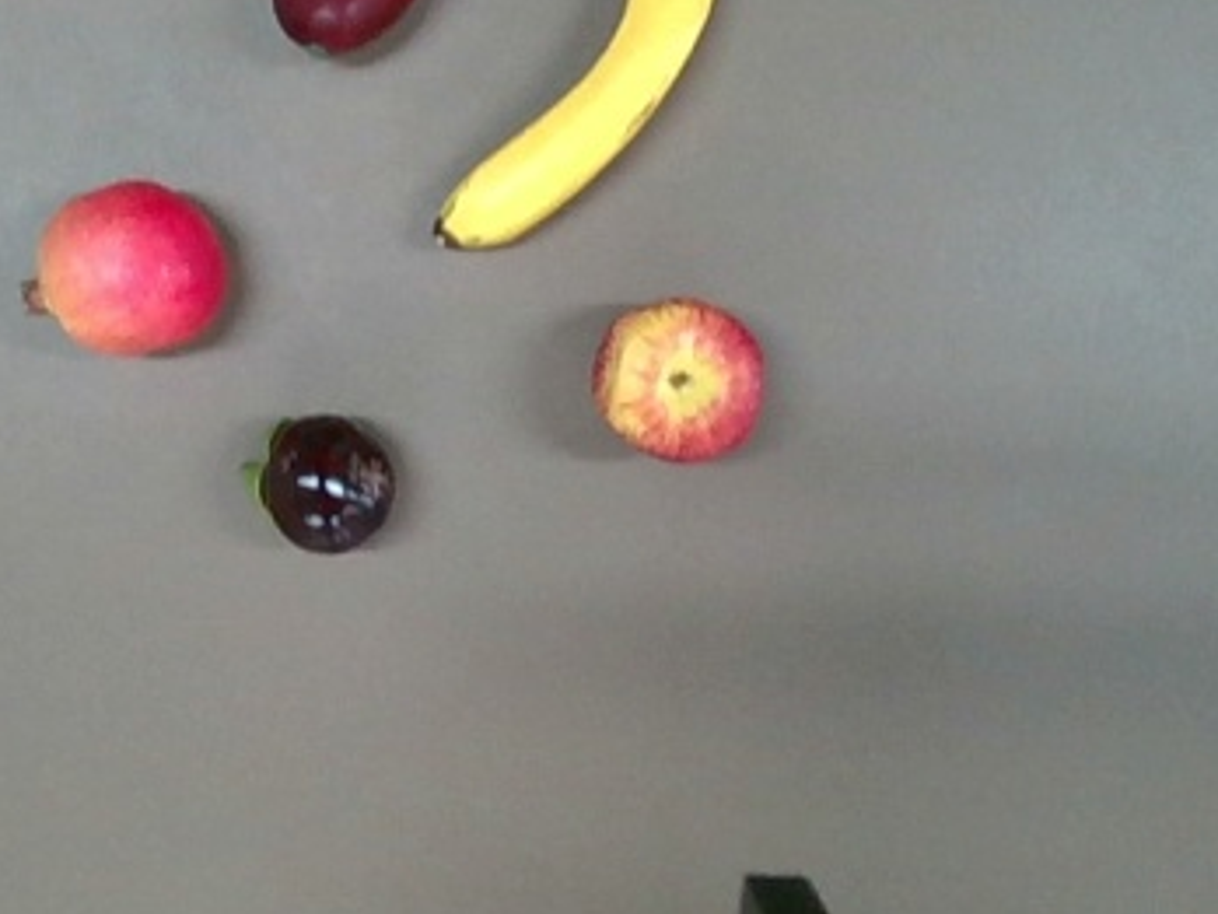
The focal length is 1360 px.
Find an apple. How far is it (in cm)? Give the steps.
Position in the image: (680, 362)
Opposite edges: (593, 379), (761, 379)
Size in pixels = 761 - 593 = 168 px
True size ~ 7.0 cm
Depth = focal length * true size / size in pixels = 1360 * 7.0 / 168 = 56.7 cm
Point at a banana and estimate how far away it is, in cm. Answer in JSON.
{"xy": [540, 169], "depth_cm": 58.3}
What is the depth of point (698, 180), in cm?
61.9
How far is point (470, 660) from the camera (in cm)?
64.1
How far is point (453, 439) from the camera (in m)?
0.63
